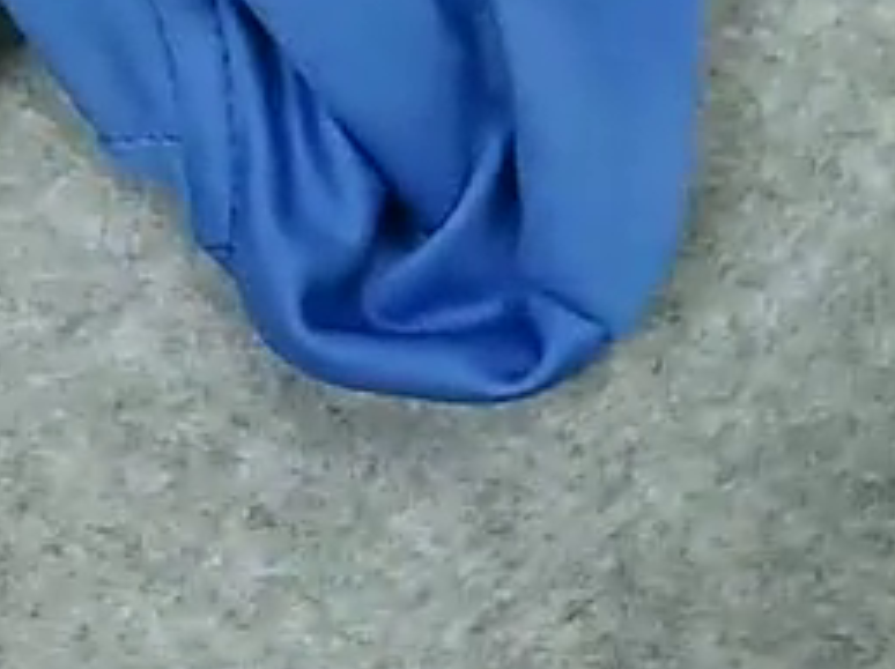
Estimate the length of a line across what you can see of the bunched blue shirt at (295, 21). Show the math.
Real size ~ 9.0 cm
Edge pixels: (4, 5), (700, 45)
Size in pixels = sqrt((700 - 4)**2 + (45 - 5)**2) = 697 px
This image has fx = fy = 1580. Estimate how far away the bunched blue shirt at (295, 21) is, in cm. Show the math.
Depth = focal length * real size / size in pixels = 1580 * 9.0 / 697 = 20.4 cm
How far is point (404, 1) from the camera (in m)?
0.20
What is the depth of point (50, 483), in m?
0.23
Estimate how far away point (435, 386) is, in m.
0.21
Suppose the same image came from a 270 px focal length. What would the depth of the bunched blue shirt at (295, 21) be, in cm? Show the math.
Depth = focal length * real size / size in pixels = 270 * 9.0 / 697 = 3.5 cm
